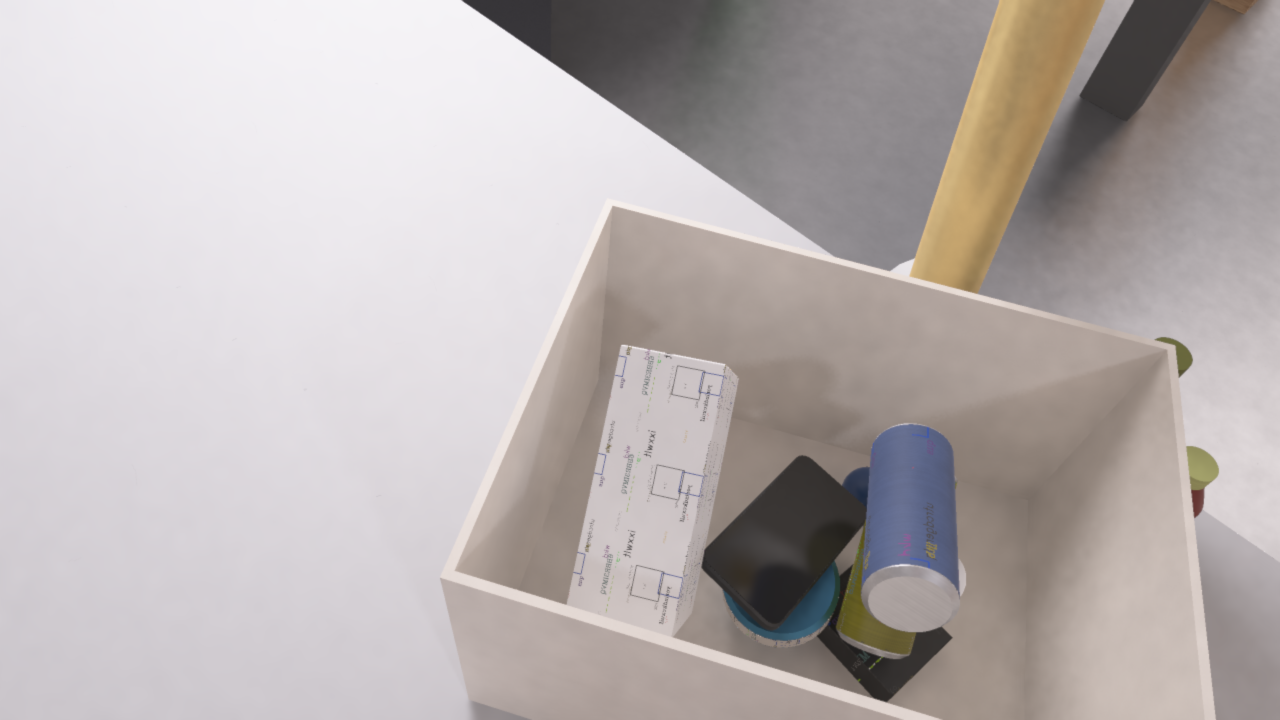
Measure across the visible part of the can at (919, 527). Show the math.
Actual size ≈ 5.1 cm
Endpoints: (866, 527), (956, 527)
Size in the image = 956 − 866 = 90 px
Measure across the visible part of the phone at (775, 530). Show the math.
Actual size ≈ 6.9 cm
Endpoints: (749, 505), (821, 574)
Size in the image = √((821 − 749)² + (574 − 505)²) = 100 px
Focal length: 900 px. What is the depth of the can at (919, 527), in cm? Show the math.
Depth = focal length × actual size / size in the image = 900 × 5.1 / 90 = 51.0 cm
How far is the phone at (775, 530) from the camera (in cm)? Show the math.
Depth = focal length × actual size / size in the image = 900 × 6.9 / 100 = 62.1 cm
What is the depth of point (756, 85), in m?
2.164
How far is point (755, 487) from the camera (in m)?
0.763
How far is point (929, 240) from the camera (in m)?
0.682
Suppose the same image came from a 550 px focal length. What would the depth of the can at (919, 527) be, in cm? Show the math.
Depth = focal length × actual size / size in the image = 550 × 5.1 / 90 = 31.2 cm
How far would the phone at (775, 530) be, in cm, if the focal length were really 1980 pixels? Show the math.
Depth = focal length × actual size / size in the image = 1980 × 6.9 / 100 = 136.6 cm
